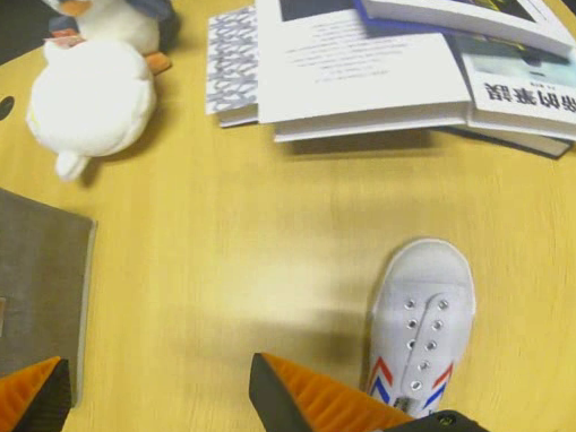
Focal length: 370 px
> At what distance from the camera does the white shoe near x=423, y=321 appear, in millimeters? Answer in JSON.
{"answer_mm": 266}
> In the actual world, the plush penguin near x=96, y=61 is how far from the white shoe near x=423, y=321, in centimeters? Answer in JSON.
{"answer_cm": 41.5}
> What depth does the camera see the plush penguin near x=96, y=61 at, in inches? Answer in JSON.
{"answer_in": 12.7}
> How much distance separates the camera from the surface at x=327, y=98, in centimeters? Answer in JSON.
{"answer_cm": 27.7}
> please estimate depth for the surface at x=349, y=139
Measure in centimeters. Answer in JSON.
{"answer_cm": 36.7}
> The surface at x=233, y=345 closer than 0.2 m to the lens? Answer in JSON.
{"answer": false}
